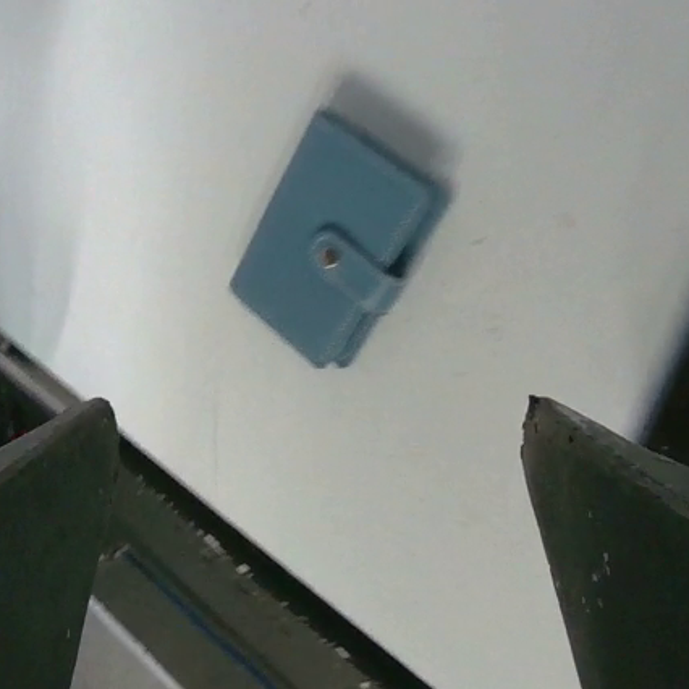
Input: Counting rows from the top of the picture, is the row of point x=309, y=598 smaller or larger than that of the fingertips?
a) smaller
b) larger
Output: b)
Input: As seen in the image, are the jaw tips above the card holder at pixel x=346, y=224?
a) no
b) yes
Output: a)
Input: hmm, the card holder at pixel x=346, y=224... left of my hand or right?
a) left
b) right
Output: b)
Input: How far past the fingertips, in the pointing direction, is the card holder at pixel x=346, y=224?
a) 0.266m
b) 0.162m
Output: b)
